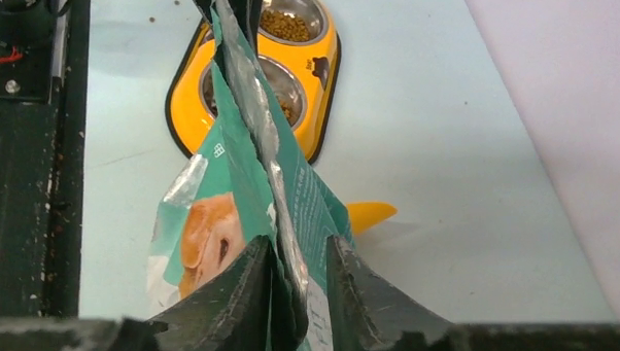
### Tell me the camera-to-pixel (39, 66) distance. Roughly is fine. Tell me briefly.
Relative to the camera, pixel (39, 66) sits at a depth of 53 cm.

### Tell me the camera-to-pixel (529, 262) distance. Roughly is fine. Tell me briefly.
Relative to the camera, pixel (529, 262) sits at a depth of 64 cm.

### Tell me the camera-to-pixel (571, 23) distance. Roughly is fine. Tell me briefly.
Relative to the camera, pixel (571, 23) sits at a depth of 73 cm.

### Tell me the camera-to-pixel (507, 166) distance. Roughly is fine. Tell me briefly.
Relative to the camera, pixel (507, 166) sits at a depth of 73 cm.

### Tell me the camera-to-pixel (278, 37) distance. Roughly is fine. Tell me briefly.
Relative to the camera, pixel (278, 37) sits at a depth of 68 cm.

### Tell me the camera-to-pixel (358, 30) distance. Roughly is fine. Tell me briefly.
Relative to the camera, pixel (358, 30) sits at a depth of 78 cm.

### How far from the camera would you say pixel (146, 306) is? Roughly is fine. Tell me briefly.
In camera coordinates, pixel (146, 306) has a depth of 44 cm.

